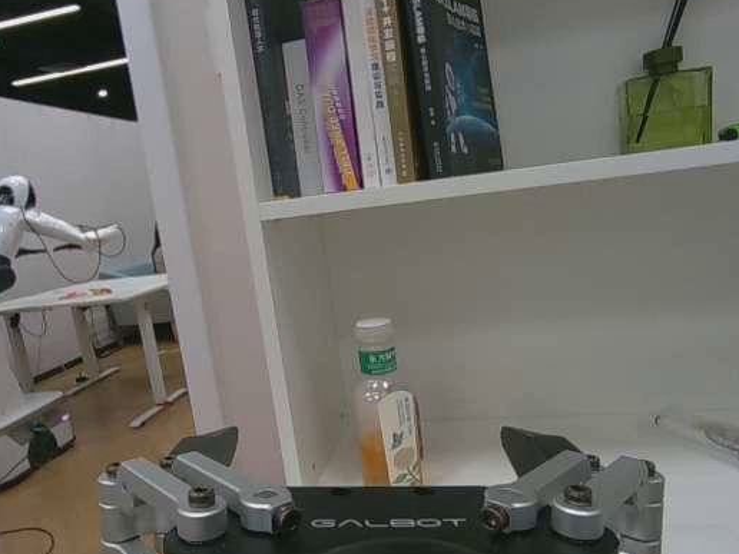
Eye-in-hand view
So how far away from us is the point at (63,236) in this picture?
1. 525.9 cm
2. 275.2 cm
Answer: 2.
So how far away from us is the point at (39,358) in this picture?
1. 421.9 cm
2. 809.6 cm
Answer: 1.
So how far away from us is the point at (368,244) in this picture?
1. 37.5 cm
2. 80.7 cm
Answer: 2.
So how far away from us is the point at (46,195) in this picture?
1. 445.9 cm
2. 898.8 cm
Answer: 1.
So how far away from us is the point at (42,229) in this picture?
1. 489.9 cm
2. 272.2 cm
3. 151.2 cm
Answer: 2.
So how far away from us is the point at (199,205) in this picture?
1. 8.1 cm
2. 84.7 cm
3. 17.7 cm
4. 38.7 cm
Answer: 2.
